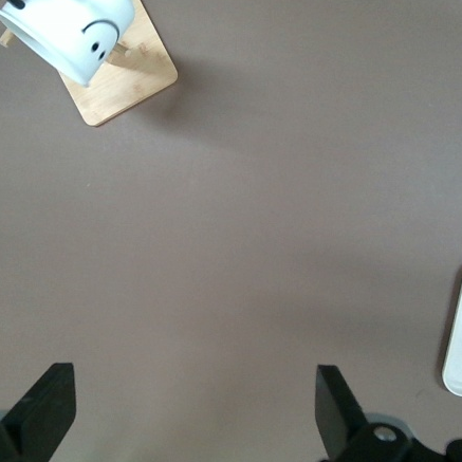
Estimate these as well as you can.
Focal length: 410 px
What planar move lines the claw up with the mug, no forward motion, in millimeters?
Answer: 111 mm left, 215 mm up
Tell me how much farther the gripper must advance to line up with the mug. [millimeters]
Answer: 187 mm
